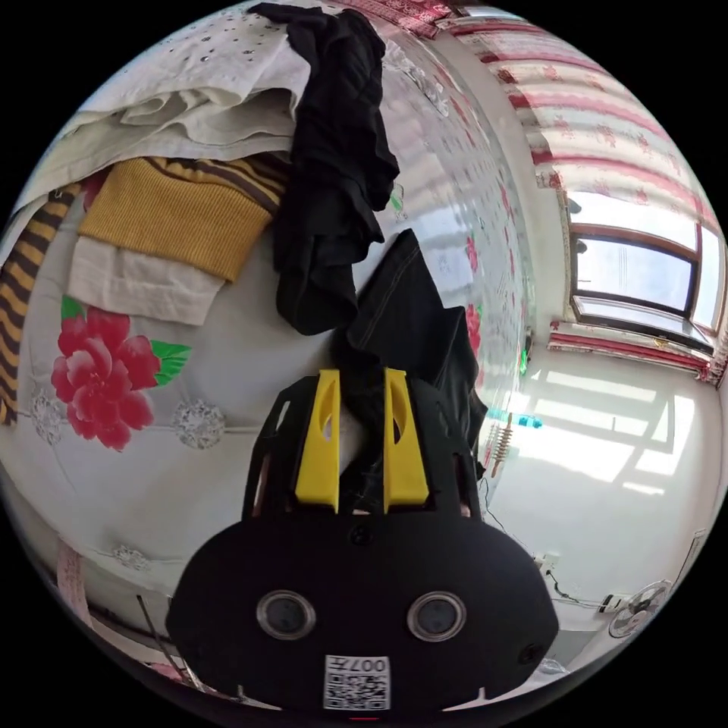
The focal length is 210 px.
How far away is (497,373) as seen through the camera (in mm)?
658

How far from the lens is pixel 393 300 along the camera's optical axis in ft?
0.639

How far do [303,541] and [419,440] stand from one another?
0.054 meters

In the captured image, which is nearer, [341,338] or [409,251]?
[341,338]

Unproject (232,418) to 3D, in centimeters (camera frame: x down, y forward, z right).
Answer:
(2.9, 11.4, -8.3)

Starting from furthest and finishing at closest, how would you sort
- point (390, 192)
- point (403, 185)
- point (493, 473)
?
1. point (493, 473)
2. point (403, 185)
3. point (390, 192)

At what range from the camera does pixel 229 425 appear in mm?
113

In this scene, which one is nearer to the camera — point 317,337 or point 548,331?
point 317,337

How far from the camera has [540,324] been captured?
1409 millimetres

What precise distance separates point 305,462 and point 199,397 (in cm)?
8.2

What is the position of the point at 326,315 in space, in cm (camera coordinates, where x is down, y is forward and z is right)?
(-3.6, 13.4, -2.6)

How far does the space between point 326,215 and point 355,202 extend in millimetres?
26

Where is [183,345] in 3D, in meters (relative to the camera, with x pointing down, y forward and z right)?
(-0.014, 0.089, -0.099)

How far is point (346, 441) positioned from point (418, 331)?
144mm

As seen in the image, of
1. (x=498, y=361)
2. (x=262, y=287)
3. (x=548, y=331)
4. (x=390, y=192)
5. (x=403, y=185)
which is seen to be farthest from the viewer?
(x=548, y=331)

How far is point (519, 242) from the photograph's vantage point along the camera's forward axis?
3.483 ft

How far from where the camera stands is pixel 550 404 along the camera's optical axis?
1205 millimetres

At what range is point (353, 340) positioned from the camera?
6.55 inches

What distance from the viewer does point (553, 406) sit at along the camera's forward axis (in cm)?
118.7

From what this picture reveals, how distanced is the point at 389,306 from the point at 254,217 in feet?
0.440

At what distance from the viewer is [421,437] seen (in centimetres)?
8.0

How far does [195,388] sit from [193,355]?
0.019 m

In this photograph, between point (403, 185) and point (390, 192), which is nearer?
point (390, 192)
